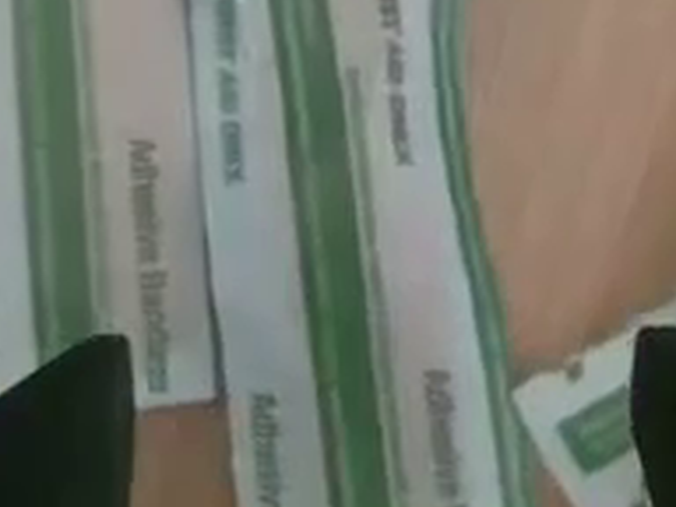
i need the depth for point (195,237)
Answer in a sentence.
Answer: As far as I can tell, point (195,237) is 13.1 cm from the camera.
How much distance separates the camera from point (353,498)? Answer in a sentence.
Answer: Relative to the camera, point (353,498) sits at a depth of 13.0 cm.
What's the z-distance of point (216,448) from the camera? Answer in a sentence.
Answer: Looking through the camera, point (216,448) is about 13.0 cm away.
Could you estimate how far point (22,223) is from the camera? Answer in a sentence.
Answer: In this image, the depth of point (22,223) is roughly 12.9 cm.
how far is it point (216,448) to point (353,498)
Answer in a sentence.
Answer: The straight-line distance between point (216,448) and point (353,498) is 1.6 cm.
